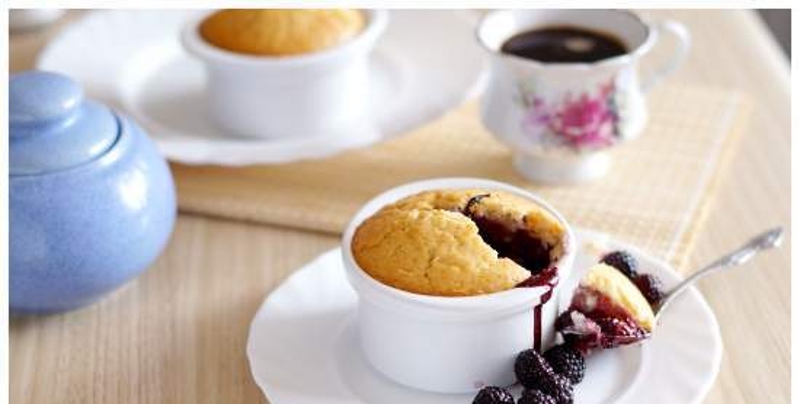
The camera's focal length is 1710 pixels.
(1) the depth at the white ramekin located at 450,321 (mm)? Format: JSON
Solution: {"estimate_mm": 609}
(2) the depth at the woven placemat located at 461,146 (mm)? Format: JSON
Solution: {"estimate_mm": 797}
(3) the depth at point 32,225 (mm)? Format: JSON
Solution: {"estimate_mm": 649}
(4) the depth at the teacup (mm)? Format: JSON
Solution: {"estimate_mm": 728}
